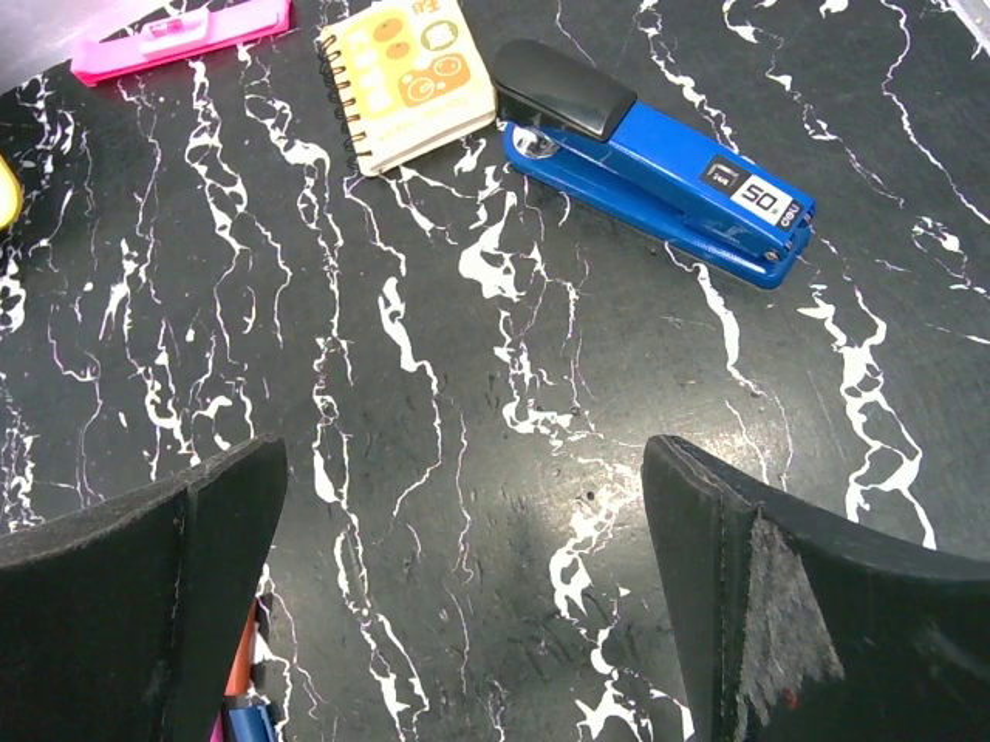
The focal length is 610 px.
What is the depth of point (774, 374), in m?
0.250
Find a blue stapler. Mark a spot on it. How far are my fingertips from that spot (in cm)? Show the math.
Where the fingertips would meet: pixel (462, 445), depth ≈ 14.9 cm
Blue stapler: pixel (582, 135), depth ≈ 24.7 cm
Forward = object depth − fingertip depth = 24.7 − 14.9 = 9.8 cm
Right of the fingertips ≈ 4.3 cm
Down from the fingertips ≈ -11.5 cm
Total distance = √(forward² + right² + down²) = √(9.8² + 4.3² + (-11.5)²) = 15.7 cm
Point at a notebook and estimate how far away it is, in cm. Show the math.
Position in the image: (404, 62)
Edges: (340, 103), (475, 47)
Size in the image = √((475 − 340)² + (103 − 47)²) = 146 px
True size ≈ 8.0 cm
Distance = focal length × true size / size in the image = 610 × 8.0 / 146 = 33.4 cm
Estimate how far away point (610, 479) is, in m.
0.256
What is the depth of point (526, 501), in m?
0.263
